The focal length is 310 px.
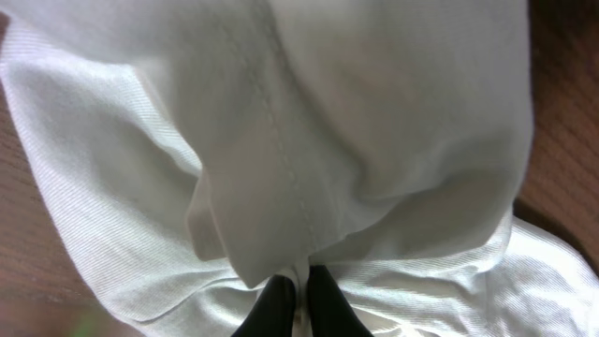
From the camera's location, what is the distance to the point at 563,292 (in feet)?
0.387

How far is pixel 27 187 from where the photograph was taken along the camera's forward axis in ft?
0.318

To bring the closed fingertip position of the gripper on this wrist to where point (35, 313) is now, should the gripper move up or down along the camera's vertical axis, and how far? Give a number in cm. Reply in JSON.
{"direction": "down", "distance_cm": 3.6}

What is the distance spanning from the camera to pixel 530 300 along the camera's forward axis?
12.2cm

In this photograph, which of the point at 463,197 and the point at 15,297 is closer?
the point at 463,197

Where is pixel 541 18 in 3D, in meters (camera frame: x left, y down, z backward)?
(-0.052, -0.033, -0.066)

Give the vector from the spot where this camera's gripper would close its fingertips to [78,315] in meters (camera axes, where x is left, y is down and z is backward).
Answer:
(0.108, 0.037, -0.051)

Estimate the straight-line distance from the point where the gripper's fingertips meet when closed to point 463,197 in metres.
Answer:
0.055

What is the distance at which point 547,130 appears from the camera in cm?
8.2

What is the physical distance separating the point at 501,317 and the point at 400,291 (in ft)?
0.171

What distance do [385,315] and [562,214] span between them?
73mm

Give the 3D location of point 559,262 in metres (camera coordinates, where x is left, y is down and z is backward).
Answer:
(-0.093, 0.034, -0.109)

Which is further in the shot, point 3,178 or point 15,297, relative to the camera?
point 15,297

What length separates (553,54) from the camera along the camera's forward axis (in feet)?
0.230

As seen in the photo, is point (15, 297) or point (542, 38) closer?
point (542, 38)

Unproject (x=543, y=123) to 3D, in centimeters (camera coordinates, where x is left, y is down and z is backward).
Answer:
(-6.5, -1.2, -8.1)

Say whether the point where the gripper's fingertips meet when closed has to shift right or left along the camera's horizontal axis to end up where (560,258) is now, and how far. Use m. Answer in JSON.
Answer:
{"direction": "right", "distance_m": 0.094}

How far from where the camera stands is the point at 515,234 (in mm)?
102

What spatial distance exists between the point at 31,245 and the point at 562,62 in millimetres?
179

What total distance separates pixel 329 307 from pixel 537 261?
0.306 ft

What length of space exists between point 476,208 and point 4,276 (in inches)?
7.30

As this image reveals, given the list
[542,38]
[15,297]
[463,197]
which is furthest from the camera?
[15,297]

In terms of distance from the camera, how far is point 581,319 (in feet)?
0.416

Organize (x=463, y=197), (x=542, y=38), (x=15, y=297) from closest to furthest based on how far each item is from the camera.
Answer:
(x=542, y=38)
(x=463, y=197)
(x=15, y=297)

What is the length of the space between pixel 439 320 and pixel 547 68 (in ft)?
0.347

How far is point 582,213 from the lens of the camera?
10.1cm

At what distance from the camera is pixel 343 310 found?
0.204ft
